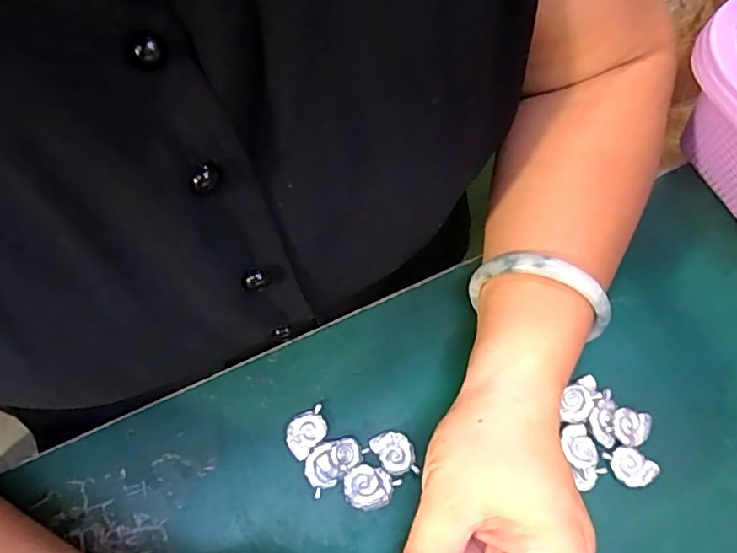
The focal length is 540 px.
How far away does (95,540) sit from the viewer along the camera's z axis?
270 mm

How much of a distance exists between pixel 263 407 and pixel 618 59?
25.7 centimetres

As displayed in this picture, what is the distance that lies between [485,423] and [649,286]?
159mm

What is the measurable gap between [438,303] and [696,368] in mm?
149

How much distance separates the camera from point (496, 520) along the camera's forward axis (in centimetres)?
21.6

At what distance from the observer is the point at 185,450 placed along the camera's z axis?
285 millimetres

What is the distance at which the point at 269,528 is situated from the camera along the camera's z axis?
0.276 meters

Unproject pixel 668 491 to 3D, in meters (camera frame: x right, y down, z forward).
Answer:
(0.156, 0.112, 0.283)

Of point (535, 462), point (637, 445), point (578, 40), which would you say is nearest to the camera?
point (535, 462)

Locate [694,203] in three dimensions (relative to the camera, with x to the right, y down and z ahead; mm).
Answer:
(201, -45, 337)

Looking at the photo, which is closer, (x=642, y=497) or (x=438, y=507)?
(x=438, y=507)

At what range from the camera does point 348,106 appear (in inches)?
7.63

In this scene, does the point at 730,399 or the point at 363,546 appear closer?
the point at 363,546

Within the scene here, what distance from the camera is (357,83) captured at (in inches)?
7.56

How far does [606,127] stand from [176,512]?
0.959ft

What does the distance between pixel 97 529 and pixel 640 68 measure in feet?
1.176

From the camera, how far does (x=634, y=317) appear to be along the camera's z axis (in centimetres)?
31.3

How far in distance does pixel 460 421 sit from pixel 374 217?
9.2cm

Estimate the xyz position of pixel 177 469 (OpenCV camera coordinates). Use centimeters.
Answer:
(-9.9, 10.0, 28.2)

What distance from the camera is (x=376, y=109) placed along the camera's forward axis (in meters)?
0.200

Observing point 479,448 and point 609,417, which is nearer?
point 479,448

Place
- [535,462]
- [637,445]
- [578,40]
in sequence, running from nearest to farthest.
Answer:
[535,462] → [578,40] → [637,445]

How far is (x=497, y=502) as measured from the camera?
0.211m
